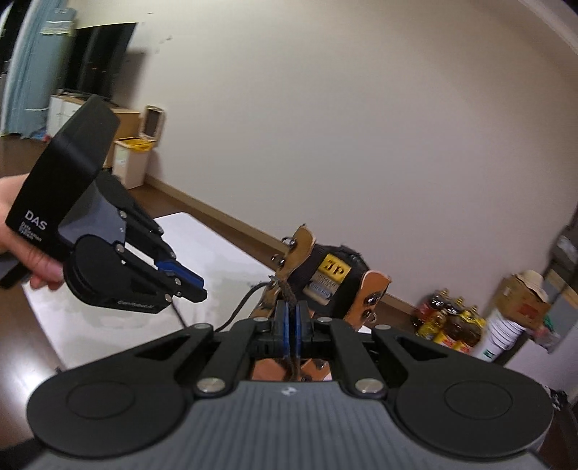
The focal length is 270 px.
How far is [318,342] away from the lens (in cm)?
8.8

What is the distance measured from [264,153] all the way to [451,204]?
123.2cm

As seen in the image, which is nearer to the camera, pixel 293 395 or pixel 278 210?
pixel 293 395

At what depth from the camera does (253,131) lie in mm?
1602

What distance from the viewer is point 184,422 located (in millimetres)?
43

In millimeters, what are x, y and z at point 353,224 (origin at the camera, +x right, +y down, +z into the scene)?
(387, -129, 1688)

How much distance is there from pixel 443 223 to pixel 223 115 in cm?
159.3

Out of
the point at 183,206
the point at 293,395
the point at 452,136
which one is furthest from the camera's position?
the point at 183,206

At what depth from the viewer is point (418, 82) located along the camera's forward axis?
3.956 feet

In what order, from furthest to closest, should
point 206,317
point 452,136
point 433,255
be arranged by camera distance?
point 433,255
point 452,136
point 206,317

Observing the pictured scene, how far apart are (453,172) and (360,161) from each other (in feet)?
1.92

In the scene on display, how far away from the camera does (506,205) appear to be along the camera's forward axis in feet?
4.30

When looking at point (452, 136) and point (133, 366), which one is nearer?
point (133, 366)

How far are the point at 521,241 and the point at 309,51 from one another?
6.098ft

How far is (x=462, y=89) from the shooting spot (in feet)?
3.72

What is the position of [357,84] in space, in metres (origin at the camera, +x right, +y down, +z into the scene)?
(0.371, -0.924, 1.313)

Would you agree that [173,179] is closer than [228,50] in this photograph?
No

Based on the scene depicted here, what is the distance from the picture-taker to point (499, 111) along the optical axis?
3.626 ft

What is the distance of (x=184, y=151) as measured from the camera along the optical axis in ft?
5.90

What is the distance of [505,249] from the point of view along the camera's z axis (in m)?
1.41

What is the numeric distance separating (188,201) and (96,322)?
1.91 meters

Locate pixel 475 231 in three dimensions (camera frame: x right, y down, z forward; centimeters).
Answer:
(117.7, -8.8, 144.1)

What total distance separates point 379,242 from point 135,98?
7.343 ft
